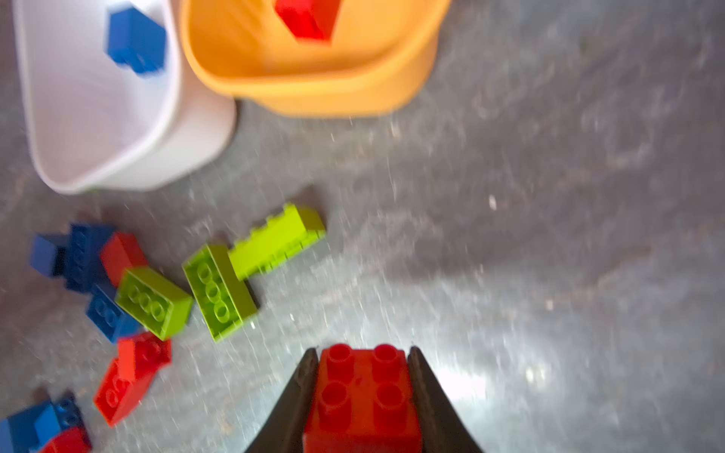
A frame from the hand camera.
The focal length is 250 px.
Need to know how much deeper the spot at pixel column 107, row 171 is than the spot at pixel column 579, row 275. Answer in a sentence.
My estimate is 2.7cm.

